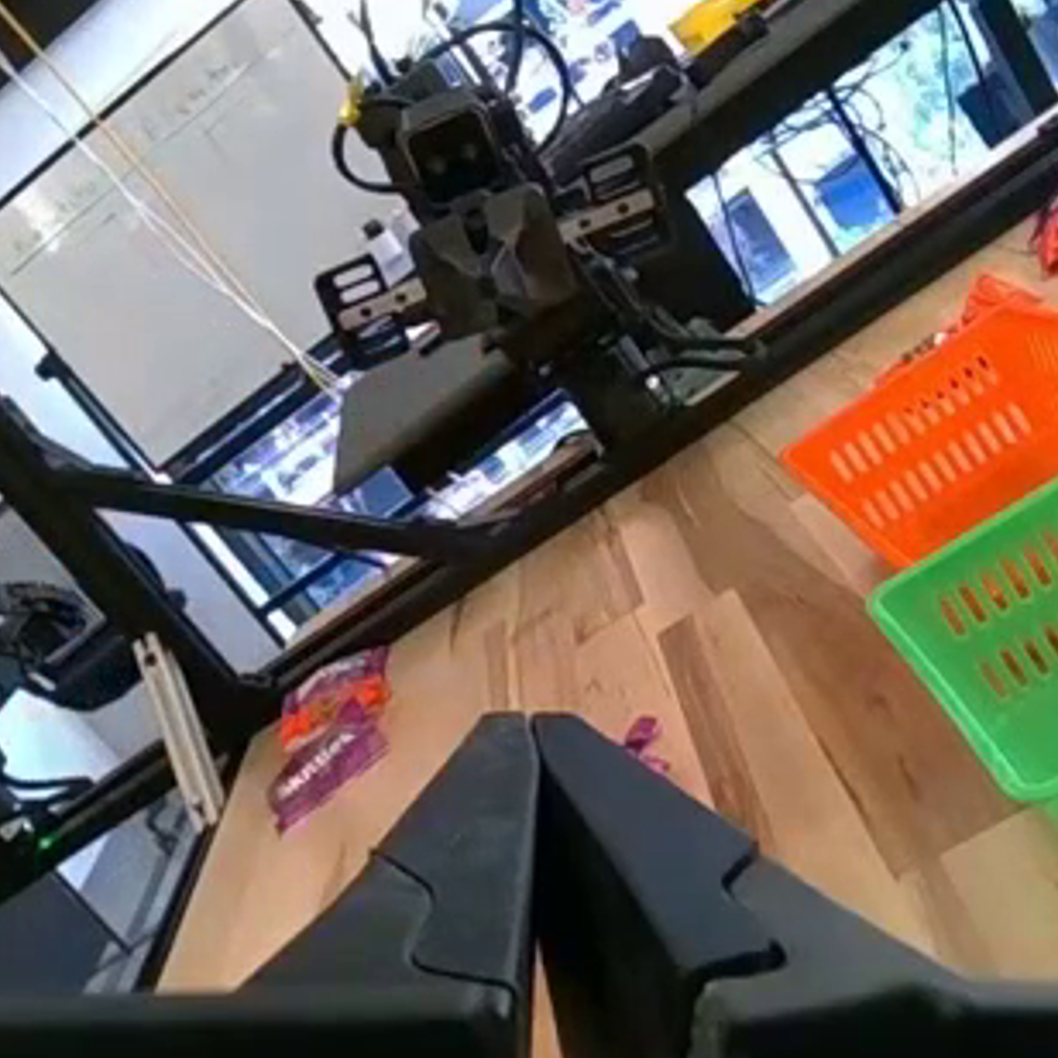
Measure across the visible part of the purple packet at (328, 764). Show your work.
Physical span ≈ 8.2 cm
Edge pixels: (277, 816), (374, 719)
Apparent span = √((374 - 277)² + (816 - 719)²) = 137 px
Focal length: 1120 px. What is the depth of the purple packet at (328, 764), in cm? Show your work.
Depth = focal length × physical span / apparent span = 1120 × 8.2 / 137 = 67.0 cm
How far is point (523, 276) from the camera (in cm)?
55.4
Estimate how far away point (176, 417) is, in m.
1.99
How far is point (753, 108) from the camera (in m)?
1.01
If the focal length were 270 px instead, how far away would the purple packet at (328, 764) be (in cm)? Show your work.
Depth = focal length × physical span / apparent span = 270 × 8.2 / 137 = 16.2 cm
